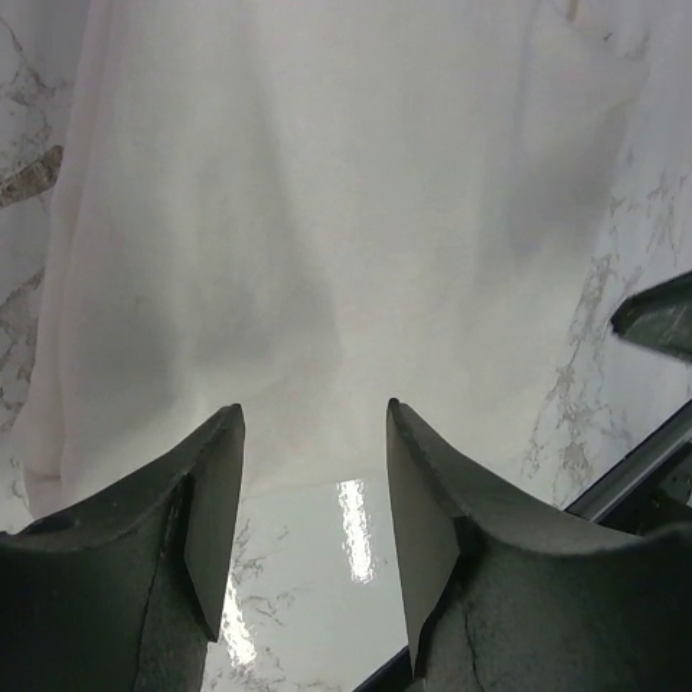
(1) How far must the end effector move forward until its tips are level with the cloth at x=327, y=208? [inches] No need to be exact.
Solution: Approx. 4 in.
